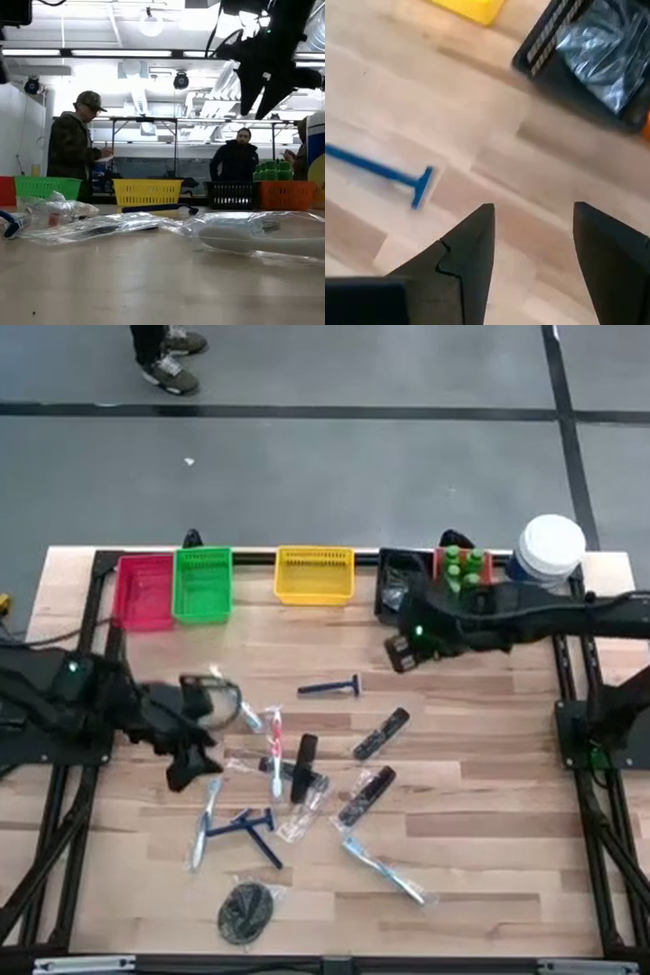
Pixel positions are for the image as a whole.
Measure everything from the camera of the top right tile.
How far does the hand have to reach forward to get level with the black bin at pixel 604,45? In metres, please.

About 0.186 metres

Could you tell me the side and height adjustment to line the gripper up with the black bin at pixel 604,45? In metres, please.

Right by 0.074 metres, then up by 0.062 metres

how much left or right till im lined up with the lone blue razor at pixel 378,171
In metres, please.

Left by 0.133 metres

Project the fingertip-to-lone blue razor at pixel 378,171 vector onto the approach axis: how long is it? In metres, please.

About 0.154 metres

